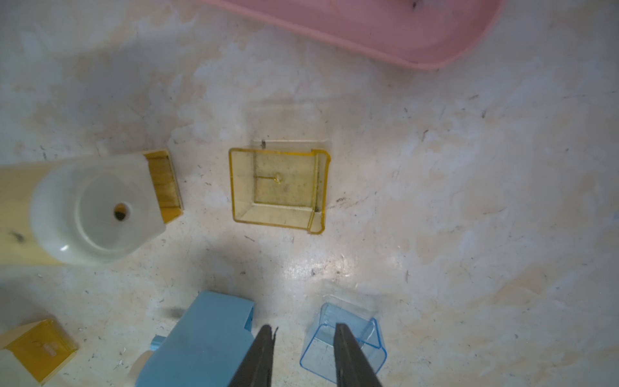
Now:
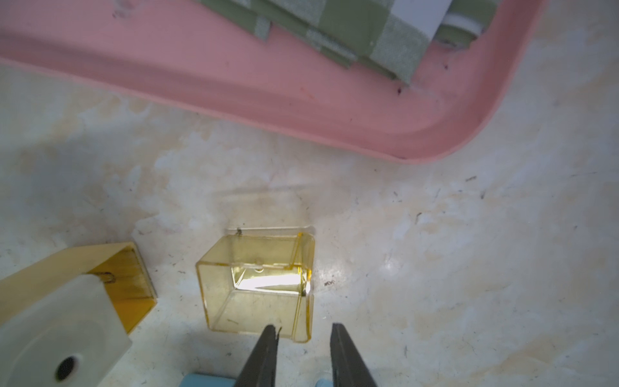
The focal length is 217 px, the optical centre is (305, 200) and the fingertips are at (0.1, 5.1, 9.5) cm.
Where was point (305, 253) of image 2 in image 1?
[321, 166]
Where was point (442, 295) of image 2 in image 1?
[443, 216]
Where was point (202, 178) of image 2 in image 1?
[235, 88]
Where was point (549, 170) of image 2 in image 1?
[543, 91]
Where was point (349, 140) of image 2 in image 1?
[368, 48]
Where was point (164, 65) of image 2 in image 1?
out of view
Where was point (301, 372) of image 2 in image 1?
[308, 296]
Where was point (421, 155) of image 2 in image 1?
[430, 62]
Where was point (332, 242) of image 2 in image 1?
[346, 158]
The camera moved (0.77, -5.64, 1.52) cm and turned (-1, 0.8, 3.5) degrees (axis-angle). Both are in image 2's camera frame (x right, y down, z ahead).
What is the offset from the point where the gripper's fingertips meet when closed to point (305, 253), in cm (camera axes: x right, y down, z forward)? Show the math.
In image 1: (321, 166)
Lens distortion: small
Corrected for the turn = (321, 166) rotated by (1, -0.8, -3.5) degrees = (316, 161)
Shift in y = 161 - 253 = -92 px
Pixels from centre = 161 - 200 = -39 px
Depth = (focal length * move down - pixels from centre * move ahead) / shift = (217 * (-5.64) - (-39) * 1.52) / (-92) = (-1223.88 - (-59.28)) / (-92) = -1164.6 / (-92) = 12.7 cm
Right of the camera ≈ 0.0 cm
Down from the camera ≈ 2.8 cm
From the fingertips = (right, down, depth) - fingertips = (0.0, 2.8, 12.7) - (0.1, 5.1, 9.5) = (-0.1, -2.3, 3.2) cm
If I closed now, would that point be between the fingertips? no
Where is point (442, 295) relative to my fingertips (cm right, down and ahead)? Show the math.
In image 1: (443, 216)
Lens distortion: small
Corrected for the turn = (443, 216) rotated by (1, -0.8, -3.5) degrees = (439, 204)
Shift in y = 204 - 295 = -91 px
Pixels from centre = 204 - 200 = 4 px
Depth = (focal length * move down - pixels from centre * move ahead) / shift = (217 * (-5.64) - 4 * 1.52) / (-91) = (-1223.88 - 6.08) / (-91) = -1229.96 / (-91) = 13.5 cm
Right of the camera ≈ 8.5 cm
Down from the camera ≈ 5.5 cm
From the fingertips = (right, down, depth) - fingertips = (8.5, 5.5, 13.5) - (0.1, 5.1, 9.5) = (8.4, 0.4, 4.0) cm
If I closed now, would that point be between the fingertips? no
